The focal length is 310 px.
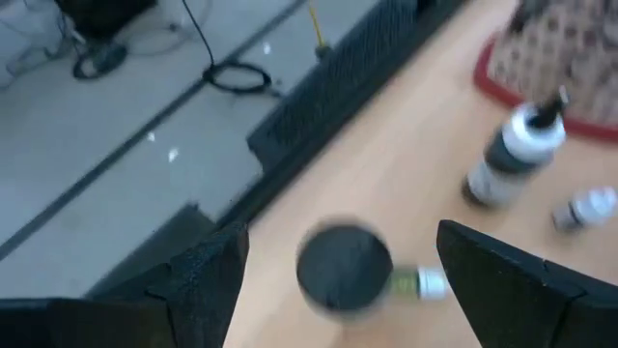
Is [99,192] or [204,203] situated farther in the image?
[99,192]

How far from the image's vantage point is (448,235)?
9.9 cm

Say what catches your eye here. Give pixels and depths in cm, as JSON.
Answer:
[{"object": "tiny bottle", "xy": [425, 283], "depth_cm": 22.0}, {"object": "dark-lidded jar", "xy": [343, 269], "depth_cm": 14.0}]

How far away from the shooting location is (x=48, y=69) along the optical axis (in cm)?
179.2

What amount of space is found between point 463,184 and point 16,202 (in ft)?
6.03

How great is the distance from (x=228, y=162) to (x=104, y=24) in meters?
1.27

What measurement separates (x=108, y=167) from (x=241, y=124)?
25.01 inches

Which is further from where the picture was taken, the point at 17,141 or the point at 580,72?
the point at 17,141

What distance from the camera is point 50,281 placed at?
1191mm

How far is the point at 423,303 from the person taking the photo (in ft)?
0.75

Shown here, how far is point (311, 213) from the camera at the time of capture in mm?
272

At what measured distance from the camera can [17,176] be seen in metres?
1.45

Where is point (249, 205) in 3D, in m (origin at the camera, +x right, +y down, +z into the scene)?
(-0.053, 0.024, 0.267)

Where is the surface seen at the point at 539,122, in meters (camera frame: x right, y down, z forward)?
(0.126, -0.030, 0.171)

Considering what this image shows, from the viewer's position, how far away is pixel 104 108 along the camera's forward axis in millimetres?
1572

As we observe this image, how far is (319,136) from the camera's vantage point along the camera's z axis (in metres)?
0.29

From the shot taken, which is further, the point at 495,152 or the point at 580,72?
the point at 580,72

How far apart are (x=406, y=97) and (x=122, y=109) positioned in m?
1.64
